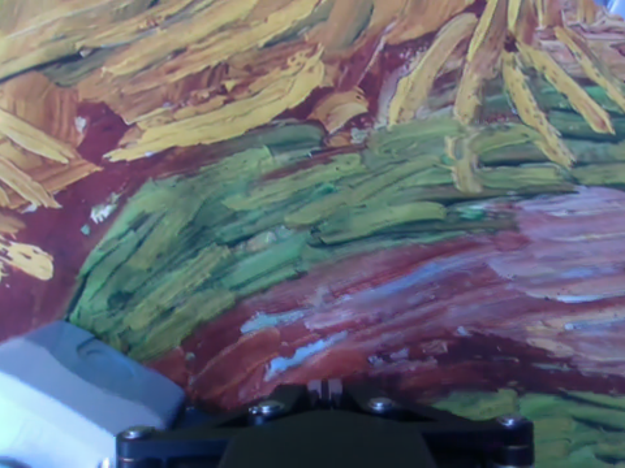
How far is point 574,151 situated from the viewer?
0.266 meters

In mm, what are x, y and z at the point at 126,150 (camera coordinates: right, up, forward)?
(-83, 38, 266)

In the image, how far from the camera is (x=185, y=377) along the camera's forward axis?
0.273 metres

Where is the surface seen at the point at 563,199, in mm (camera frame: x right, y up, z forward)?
(116, 16, 267)

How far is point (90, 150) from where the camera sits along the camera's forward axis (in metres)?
0.267

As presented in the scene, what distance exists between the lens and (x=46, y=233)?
0.270 metres

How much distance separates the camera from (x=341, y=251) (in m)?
0.269

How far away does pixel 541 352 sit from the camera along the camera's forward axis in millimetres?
271

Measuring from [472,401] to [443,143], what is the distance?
0.393ft

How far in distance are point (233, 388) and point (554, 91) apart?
0.200 metres

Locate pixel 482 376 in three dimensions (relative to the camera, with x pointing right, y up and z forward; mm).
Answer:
(79, -66, 271)

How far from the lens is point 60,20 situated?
26.5cm

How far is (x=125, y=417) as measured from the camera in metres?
0.220

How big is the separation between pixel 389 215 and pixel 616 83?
0.394ft

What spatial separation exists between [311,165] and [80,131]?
0.341 ft

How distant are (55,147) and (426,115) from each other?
0.548ft

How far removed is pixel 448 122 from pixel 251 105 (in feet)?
0.294

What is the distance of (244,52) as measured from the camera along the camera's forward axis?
0.265 m
